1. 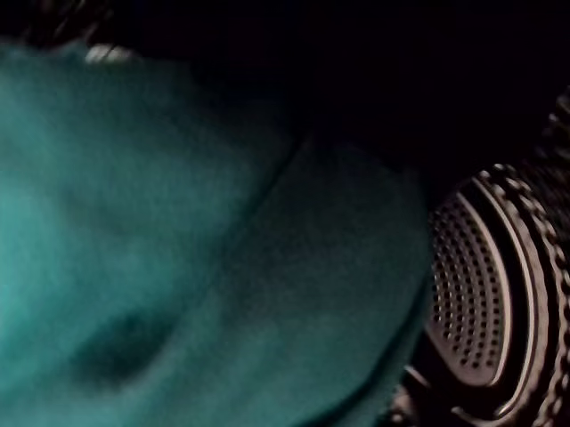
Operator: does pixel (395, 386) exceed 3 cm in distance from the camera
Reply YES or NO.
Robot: YES
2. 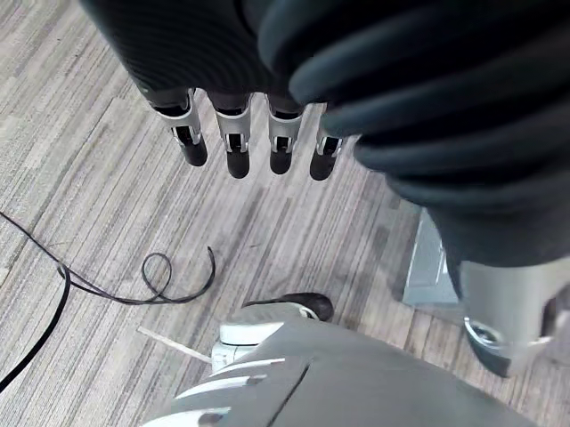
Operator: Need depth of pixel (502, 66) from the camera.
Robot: 4.9 cm
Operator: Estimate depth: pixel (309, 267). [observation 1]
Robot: 5.4 cm
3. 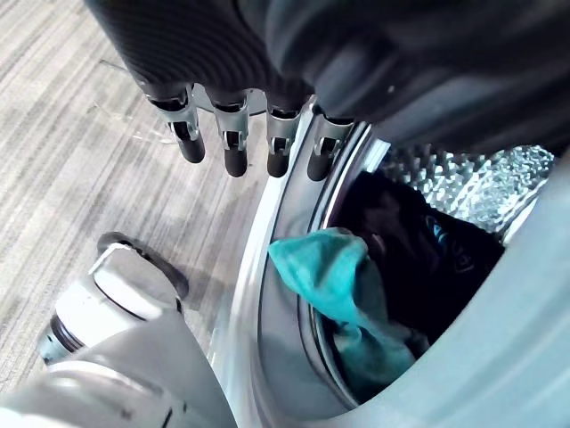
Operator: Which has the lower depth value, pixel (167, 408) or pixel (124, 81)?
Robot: pixel (167, 408)
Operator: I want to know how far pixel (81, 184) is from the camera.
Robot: 53.9 cm
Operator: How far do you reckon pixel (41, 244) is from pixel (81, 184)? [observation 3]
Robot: 13.0 cm
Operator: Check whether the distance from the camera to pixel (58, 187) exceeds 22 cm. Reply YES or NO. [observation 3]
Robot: YES
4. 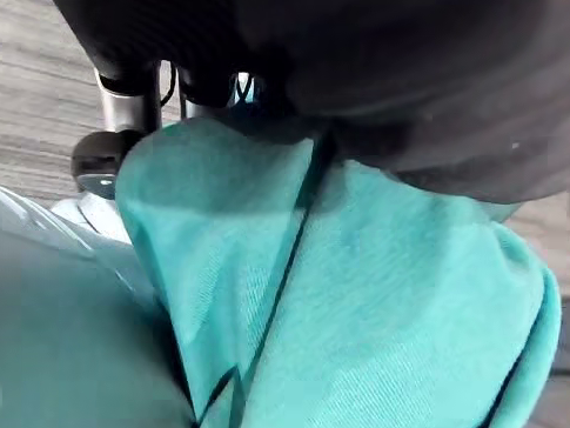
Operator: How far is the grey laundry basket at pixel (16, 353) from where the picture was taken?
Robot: 9.8 cm
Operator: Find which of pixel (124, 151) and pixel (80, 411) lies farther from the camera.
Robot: pixel (124, 151)
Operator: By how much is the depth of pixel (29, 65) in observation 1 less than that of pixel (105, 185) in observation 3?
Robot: 50.1 cm
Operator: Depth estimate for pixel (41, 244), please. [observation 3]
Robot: 48.7 cm
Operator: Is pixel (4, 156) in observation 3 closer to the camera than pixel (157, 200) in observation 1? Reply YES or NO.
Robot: NO
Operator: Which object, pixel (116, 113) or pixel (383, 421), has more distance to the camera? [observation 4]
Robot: pixel (116, 113)
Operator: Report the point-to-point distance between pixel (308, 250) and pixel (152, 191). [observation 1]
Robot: 3.2 cm
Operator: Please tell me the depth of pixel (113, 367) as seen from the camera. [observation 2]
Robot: 52.3 cm
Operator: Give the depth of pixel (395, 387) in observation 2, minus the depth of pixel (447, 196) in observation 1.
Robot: 8.0 cm
